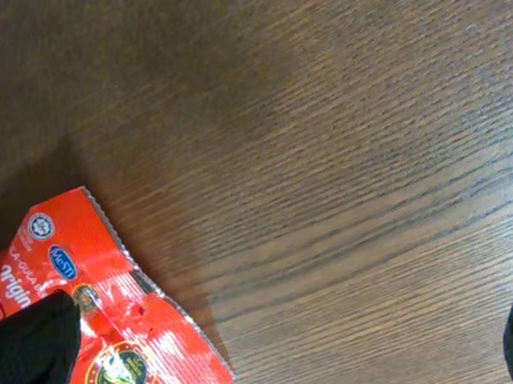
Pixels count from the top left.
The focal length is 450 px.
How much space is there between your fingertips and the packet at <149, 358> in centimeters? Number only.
12.3
